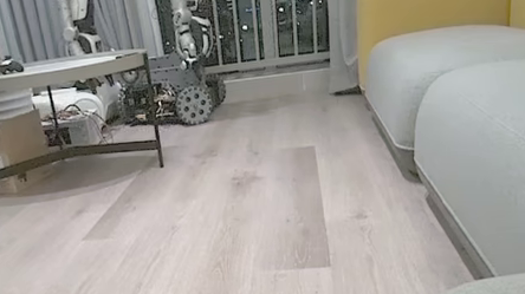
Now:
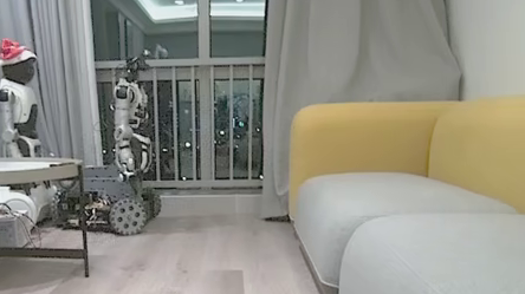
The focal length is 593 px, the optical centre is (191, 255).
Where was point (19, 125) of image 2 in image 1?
[78, 22]
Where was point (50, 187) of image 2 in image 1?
[114, 83]
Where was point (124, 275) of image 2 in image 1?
[197, 162]
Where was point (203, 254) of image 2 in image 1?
[274, 134]
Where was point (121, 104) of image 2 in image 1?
out of view
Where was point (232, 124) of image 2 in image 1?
out of view
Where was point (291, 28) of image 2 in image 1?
out of view
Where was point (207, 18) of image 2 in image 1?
out of view
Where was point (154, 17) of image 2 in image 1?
out of view
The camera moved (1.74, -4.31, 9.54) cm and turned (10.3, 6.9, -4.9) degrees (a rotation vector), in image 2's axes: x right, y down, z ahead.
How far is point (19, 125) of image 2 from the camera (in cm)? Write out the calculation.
Same point in image 1: (78, 22)
Lens distortion: small
With the camera's turn undone = (78, 22) rotated by (-10.3, -6.9, 4.9) degrees = (26, 122)
Disparity in x = 26 − 19 = 7 px, too small to triangulate
Estimated depth ≈ 339.1 cm
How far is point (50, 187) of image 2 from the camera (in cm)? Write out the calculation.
Same point in image 1: (114, 83)
Lens distortion: small
With the camera's turn undone = (114, 83) rotated by (-10.3, -6.9, 4.9) degrees = (54, 183)
Disparity in x = 54 − 50 = 4 px, too small to triangulate
Estimated depth ≈ 358.3 cm
